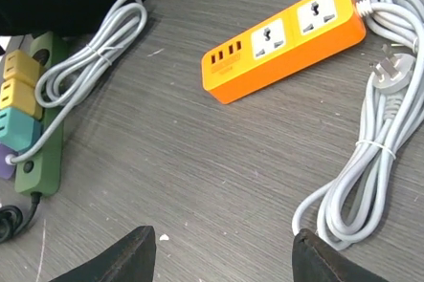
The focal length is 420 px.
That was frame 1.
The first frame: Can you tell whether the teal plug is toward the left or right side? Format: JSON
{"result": "left"}

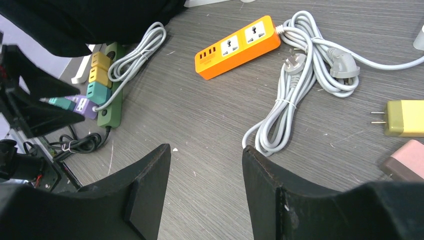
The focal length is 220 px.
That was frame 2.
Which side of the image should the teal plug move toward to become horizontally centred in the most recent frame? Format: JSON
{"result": "right"}

